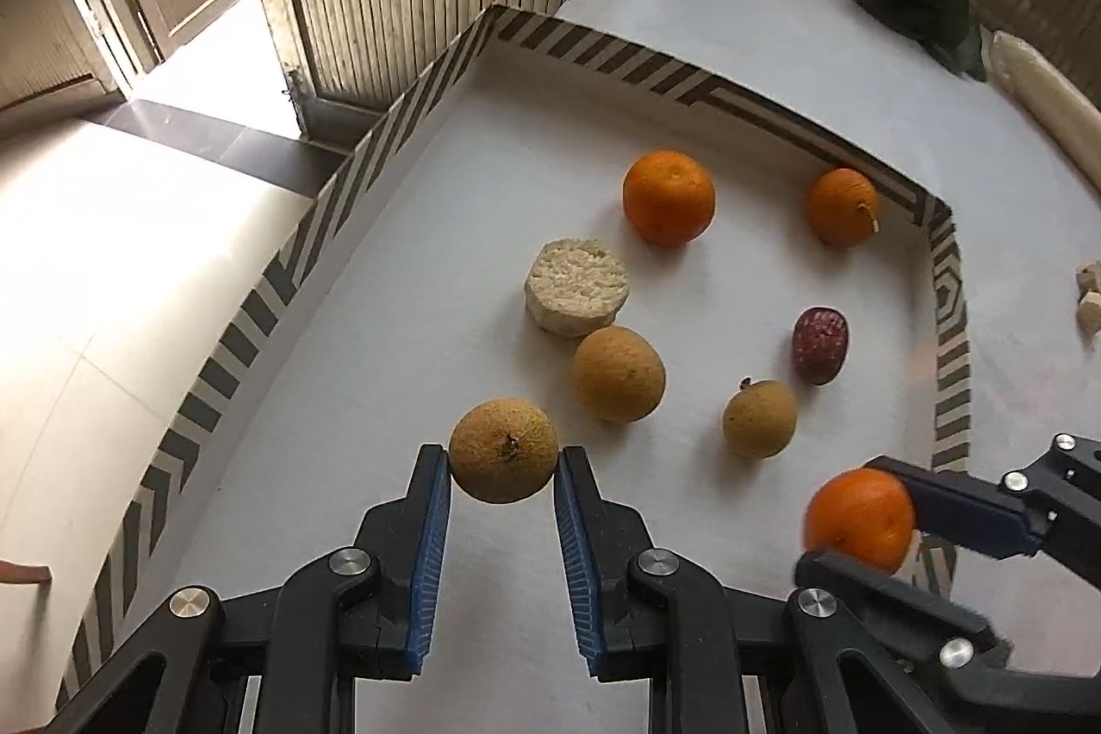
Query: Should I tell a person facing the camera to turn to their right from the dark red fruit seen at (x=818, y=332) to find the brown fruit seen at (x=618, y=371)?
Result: yes
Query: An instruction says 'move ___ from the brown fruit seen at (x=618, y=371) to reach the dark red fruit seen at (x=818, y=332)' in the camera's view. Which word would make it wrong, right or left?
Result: left
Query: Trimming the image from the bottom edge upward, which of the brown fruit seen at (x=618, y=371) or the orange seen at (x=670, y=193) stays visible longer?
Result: the orange
